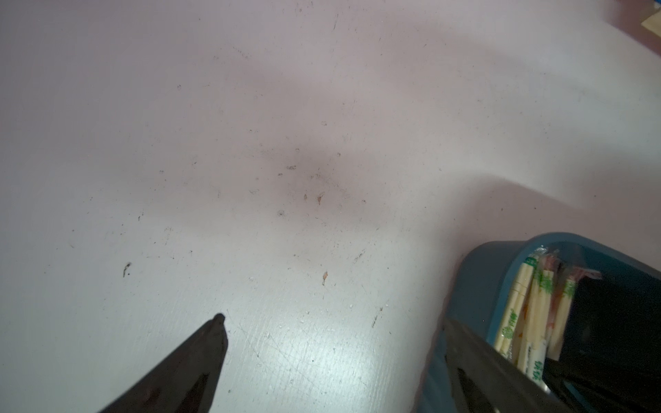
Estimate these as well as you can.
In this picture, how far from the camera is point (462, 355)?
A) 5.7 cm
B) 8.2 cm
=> B
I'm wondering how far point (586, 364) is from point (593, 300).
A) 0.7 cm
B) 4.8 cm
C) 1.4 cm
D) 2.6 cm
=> B
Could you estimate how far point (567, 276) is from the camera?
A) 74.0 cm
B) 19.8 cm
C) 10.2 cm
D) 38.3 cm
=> B
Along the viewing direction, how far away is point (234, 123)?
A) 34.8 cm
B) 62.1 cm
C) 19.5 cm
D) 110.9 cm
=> C
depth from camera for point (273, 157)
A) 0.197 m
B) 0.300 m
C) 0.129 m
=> A
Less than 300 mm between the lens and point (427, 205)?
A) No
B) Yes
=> B
